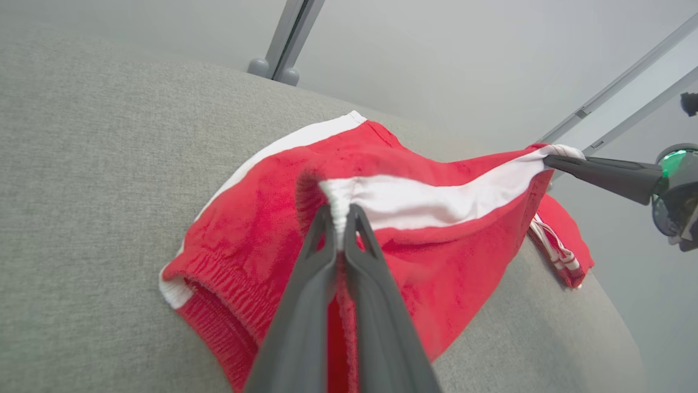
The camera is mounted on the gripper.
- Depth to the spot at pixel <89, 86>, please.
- around 215 millimetres
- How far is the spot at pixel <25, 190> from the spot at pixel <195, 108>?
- around 134 millimetres
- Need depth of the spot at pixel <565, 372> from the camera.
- around 291 millimetres
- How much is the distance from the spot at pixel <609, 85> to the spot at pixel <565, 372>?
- around 1148 millimetres
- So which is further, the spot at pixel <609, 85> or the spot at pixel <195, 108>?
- the spot at pixel <609, 85>
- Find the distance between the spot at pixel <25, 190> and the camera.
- around 150 millimetres
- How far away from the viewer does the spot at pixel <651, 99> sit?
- around 926 millimetres
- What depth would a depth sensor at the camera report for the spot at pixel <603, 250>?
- around 960 millimetres
